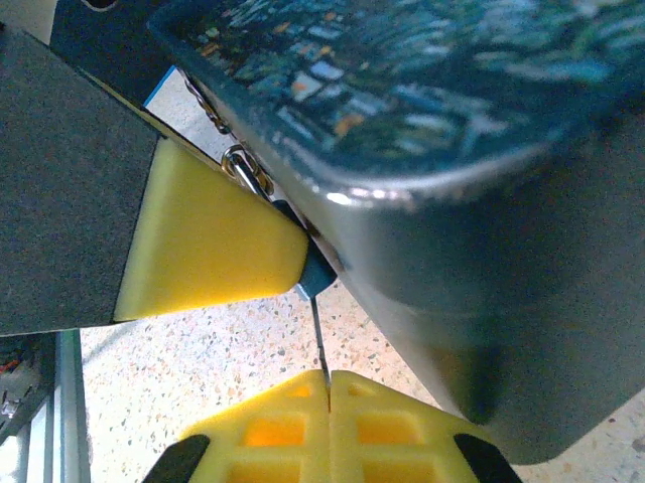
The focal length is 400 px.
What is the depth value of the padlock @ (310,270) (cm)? 9.6
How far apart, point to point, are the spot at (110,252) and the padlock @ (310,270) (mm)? 43
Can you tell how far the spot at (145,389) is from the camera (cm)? 22.6
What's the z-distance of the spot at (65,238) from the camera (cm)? 7.1
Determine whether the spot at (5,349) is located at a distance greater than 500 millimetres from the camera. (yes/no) no
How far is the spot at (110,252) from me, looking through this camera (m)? 0.071
